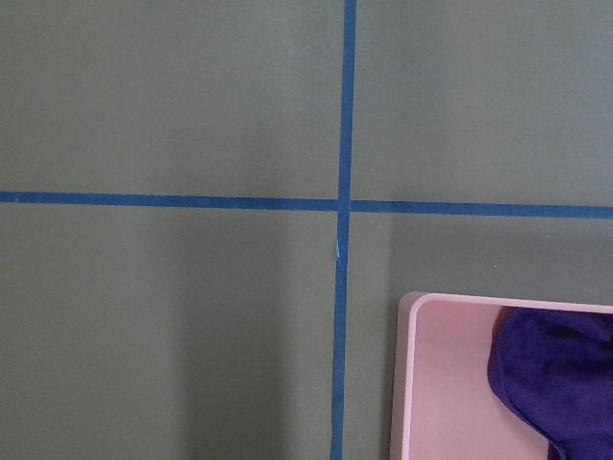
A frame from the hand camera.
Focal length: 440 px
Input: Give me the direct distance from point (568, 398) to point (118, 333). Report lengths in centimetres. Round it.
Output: They're about 36 centimetres apart.
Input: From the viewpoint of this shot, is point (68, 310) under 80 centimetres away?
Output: yes
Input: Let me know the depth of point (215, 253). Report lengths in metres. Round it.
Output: 0.38 metres from the camera.
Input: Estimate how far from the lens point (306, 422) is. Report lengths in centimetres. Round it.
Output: It's roughly 37 centimetres from the lens.
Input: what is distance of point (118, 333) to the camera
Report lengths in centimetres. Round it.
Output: Point (118, 333) sits about 38 centimetres away.
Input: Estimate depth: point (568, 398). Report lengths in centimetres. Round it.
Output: About 33 centimetres from the camera.
